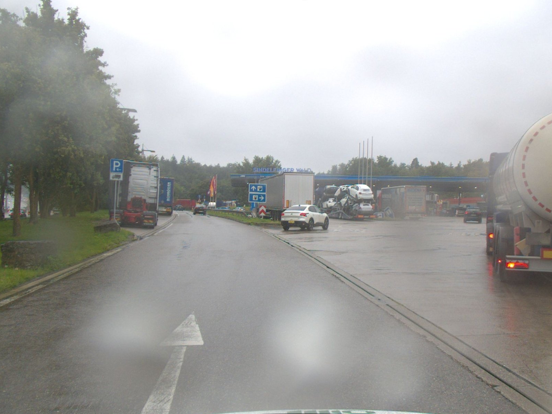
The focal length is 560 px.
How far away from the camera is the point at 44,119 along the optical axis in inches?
776

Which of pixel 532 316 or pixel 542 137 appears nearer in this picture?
pixel 532 316

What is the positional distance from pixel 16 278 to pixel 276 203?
113ft

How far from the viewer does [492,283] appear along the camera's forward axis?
995cm

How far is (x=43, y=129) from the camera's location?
19.1m

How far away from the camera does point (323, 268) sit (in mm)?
13927

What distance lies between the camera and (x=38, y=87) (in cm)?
1808

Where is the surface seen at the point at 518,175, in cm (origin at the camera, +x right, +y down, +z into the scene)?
(435, -53, 982)

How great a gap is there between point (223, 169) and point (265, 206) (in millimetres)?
5783

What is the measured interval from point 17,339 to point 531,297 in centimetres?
813

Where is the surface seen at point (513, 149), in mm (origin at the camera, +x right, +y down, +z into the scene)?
(4307, -987, 9916)

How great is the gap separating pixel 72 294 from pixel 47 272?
126 inches

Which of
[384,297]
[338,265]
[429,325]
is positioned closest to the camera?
[429,325]

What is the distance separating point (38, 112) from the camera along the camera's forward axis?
61.3 feet

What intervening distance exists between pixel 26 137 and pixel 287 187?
1075 inches

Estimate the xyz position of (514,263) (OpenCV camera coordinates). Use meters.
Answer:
(4.17, 0.95, 9.58)

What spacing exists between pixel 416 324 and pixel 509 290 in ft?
10.1

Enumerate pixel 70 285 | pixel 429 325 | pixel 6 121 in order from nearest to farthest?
pixel 429 325 → pixel 70 285 → pixel 6 121

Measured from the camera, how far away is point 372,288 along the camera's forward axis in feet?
34.4

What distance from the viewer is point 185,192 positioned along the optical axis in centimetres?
6283

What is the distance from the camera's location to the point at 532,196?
1013 centimetres

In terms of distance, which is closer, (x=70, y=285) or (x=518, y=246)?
(x=518, y=246)

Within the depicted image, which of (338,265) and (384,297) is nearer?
(384,297)
